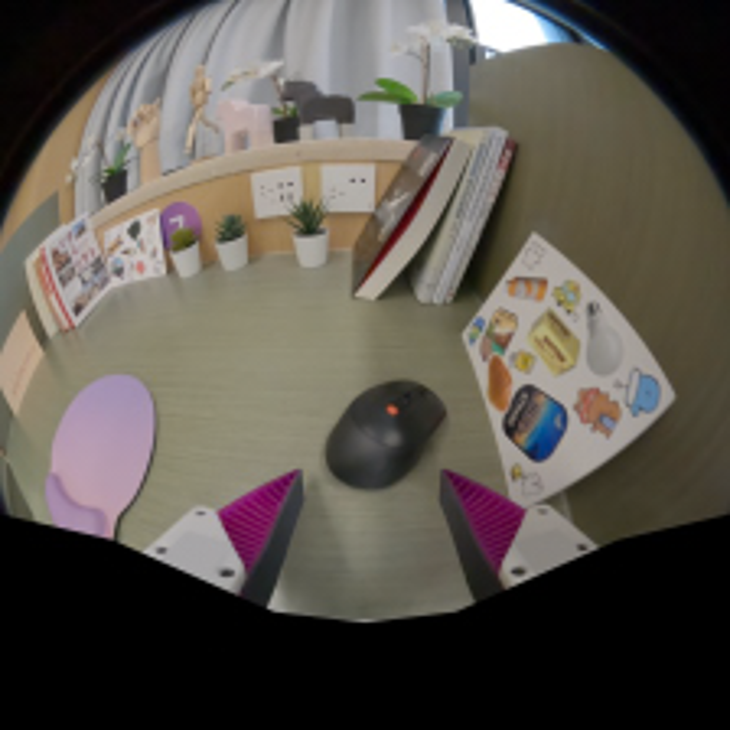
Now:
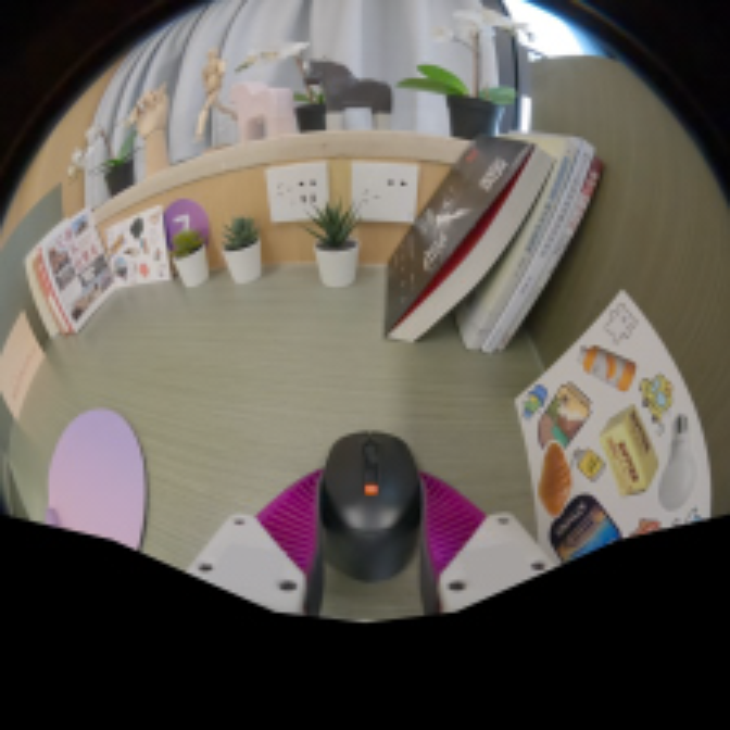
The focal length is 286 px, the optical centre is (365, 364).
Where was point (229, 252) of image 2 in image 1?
[221, 244]
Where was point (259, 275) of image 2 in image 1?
[246, 263]
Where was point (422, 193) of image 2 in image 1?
[378, 187]
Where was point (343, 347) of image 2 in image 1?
[319, 306]
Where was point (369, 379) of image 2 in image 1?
[341, 326]
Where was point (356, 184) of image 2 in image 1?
[325, 183]
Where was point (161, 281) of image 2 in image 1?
[156, 277]
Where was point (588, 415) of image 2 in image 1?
[516, 326]
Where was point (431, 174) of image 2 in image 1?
[386, 171]
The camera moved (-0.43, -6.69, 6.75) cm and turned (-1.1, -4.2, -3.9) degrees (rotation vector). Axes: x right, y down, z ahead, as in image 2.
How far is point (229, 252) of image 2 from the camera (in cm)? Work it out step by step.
Match in image 1: (221, 244)
Lens distortion: too large to triangulate
Estimated depth ≈ 35.6 cm
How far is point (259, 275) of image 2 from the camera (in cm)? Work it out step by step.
Match in image 1: (246, 263)
Lens distortion: too large to triangulate
Estimated depth ≈ 40.4 cm
